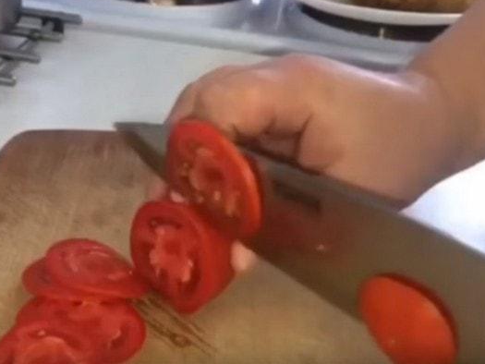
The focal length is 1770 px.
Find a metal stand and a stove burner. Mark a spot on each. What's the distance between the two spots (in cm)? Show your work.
Metal stand: at (6, 54), depth: about 128.5 cm
Stove burner: at (377, 28), depth: about 137.5 cm
Offset in the image plane: about 28.3 cm
Depth offset = 137.5 - 128.5 = 9.0 cm
Total distance = sqrt(offset in the image plane^2 + depth offset^2) = sqrt(28.3^2 + 9.0^2) = 29.7 cm
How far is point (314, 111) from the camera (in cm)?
101.6
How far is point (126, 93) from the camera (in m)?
1.268
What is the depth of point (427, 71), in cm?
109.3
